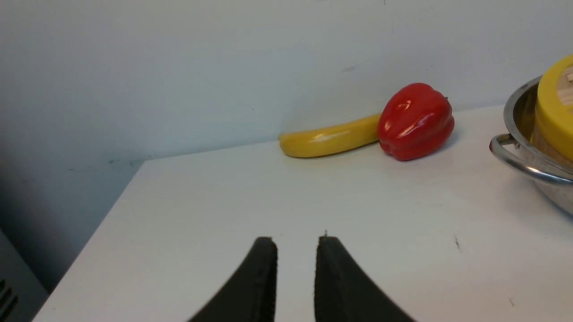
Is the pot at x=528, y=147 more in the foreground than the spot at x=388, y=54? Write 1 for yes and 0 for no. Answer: 1
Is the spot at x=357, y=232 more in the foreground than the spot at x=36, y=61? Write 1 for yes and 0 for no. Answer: 1
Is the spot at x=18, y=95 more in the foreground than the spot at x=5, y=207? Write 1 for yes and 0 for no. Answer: 1
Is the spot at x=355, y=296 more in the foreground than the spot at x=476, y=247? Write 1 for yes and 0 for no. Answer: 1
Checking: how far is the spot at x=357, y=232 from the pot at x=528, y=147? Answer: 0.16 m
